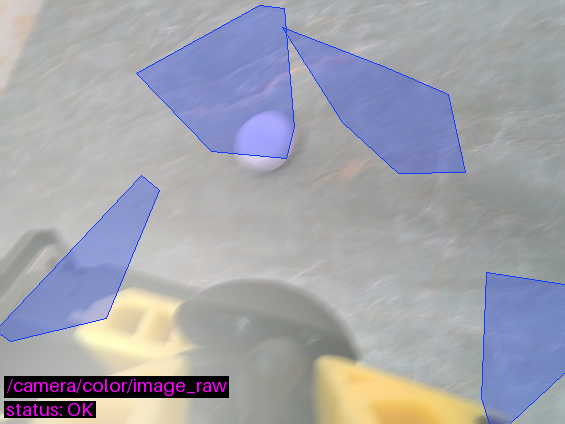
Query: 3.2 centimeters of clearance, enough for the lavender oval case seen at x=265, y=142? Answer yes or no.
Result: no
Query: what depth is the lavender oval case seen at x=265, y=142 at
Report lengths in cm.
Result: 30.5 centimeters
